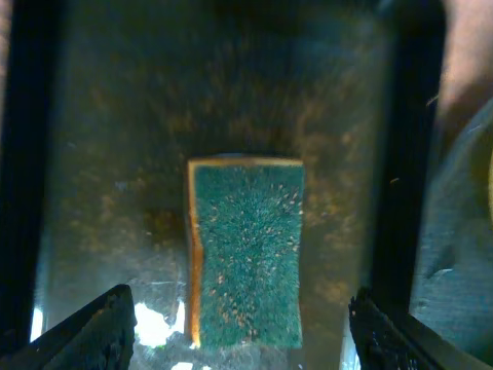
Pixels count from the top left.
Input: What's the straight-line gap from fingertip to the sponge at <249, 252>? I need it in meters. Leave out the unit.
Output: 0.056
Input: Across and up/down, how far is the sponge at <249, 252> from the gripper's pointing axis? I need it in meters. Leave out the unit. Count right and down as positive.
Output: [0.003, 0.022]
